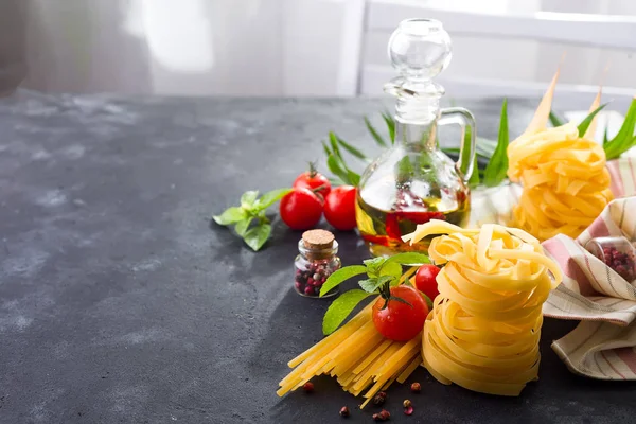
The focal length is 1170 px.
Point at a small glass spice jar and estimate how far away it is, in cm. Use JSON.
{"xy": [315, 263], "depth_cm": 80.0}
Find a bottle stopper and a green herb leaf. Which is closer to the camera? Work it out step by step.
Bottle stopper: pixel (419, 57), depth ≈ 79.0 cm
Green herb leaf: pixel (499, 153), depth ≈ 91.5 cm
Compare the depths: 79.0 < 91.5
Closer: bottle stopper
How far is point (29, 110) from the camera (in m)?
1.136
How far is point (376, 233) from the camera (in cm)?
82.8
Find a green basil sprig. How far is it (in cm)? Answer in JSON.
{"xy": [368, 285], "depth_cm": 72.8}
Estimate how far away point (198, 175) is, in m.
0.997
